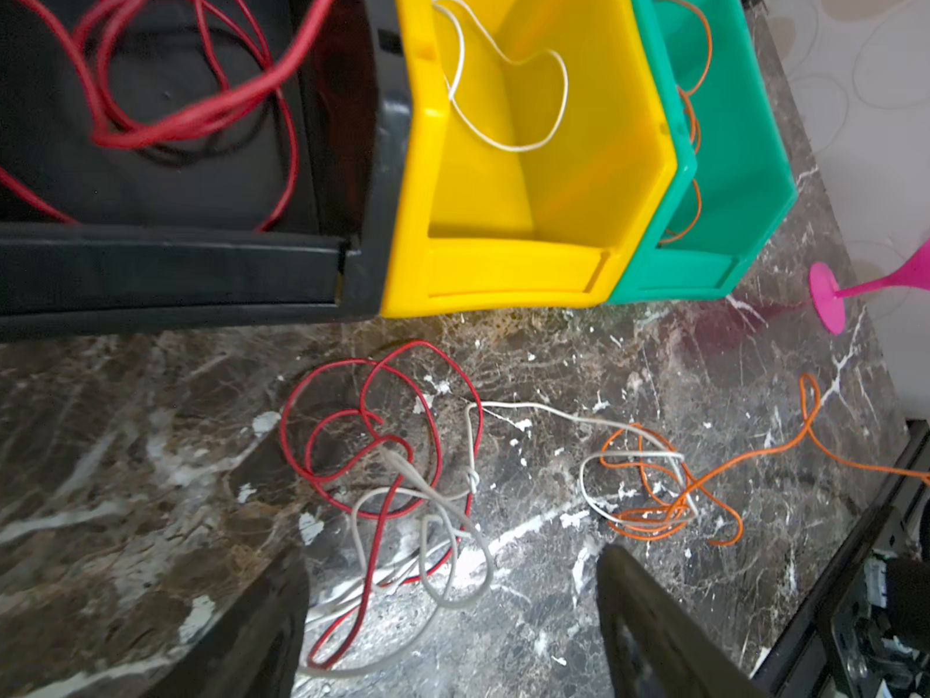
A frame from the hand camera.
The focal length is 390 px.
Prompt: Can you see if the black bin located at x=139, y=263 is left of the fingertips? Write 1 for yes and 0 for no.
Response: 1

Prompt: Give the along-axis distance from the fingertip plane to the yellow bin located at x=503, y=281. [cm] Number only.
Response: 9.3

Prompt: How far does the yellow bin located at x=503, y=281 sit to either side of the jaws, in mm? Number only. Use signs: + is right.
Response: +21

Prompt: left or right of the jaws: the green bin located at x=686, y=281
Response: right

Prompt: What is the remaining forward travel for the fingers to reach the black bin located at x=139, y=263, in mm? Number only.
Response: 36

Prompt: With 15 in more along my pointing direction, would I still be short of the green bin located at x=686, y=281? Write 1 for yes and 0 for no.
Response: 0

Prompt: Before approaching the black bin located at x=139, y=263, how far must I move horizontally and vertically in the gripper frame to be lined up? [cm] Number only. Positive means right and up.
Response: (-8.0, +6.0)

